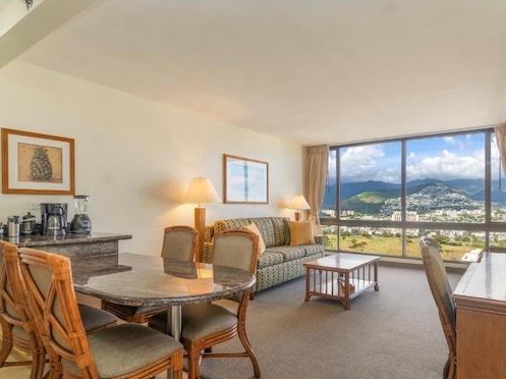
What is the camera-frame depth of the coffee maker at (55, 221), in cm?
283.0
